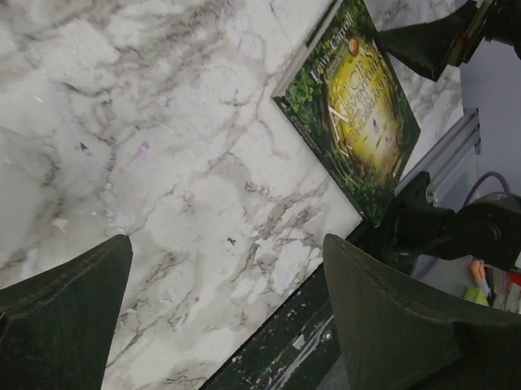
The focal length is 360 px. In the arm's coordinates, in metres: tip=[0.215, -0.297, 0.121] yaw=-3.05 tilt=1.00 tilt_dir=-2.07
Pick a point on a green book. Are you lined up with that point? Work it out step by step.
Green book: pixel (351, 111)
Where the gripper would land if lowered straight down: (119, 214)
Offset right in the image ≈ 0.237 m
Offset up in the image ≈ 0.085 m
Image right, in the arm's axes = (cos(yaw), sin(yaw)) = (cos(-3.05), sin(-3.05)) = (-0.996, -0.091)
Image up, in the arm's axes = (-sin(yaw), cos(yaw)) = (0.091, -0.996)
Move = offset right × image right + offset up × image up = 0.237 × (-0.996, -0.091) + 0.085 × (0.091, -0.996) = (-0.228, -0.106) m
Goal = tip + move = (0.215, -0.297) + (-0.228, -0.106) = (-0.013, -0.403) m
Distance to move = √((-0.228)² + (-0.106)²) = 0.251 m
Lined up (within 0.02 m)? 0.251 ≥ 0.02, so no
